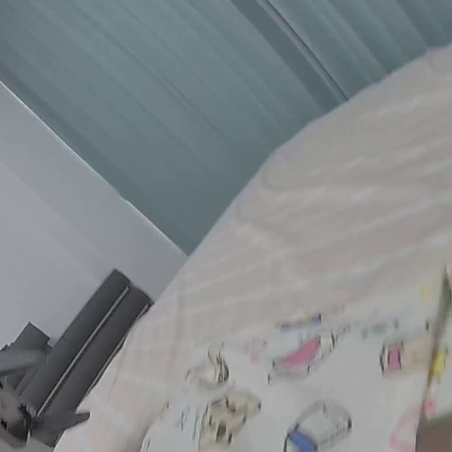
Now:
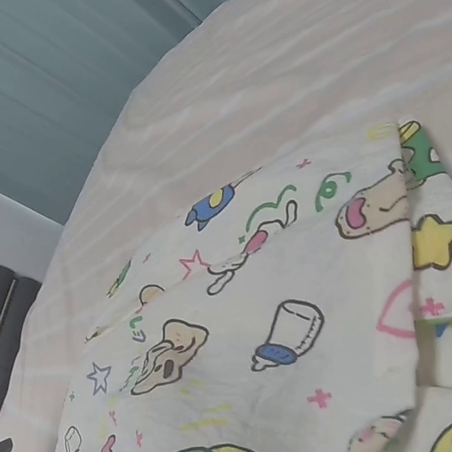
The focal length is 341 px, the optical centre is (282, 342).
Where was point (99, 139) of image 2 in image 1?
[236, 186]
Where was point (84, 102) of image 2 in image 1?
[229, 150]
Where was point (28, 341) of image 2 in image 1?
[129, 347]
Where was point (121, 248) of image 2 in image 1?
[238, 297]
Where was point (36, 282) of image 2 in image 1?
[147, 298]
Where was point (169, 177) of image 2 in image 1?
[295, 246]
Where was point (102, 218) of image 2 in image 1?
[227, 263]
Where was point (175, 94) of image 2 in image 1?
[314, 168]
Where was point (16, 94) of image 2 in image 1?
[171, 127]
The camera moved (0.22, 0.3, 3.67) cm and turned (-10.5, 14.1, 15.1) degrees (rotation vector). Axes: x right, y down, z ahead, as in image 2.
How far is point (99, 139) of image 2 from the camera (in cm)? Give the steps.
In image 1: (236, 186)
Lens distortion: too large to triangulate
Depth by eye ~ 150.2 cm
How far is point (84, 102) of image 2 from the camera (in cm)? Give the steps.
In image 1: (229, 150)
Lens distortion: too large to triangulate
Depth by eye ~ 129.0 cm
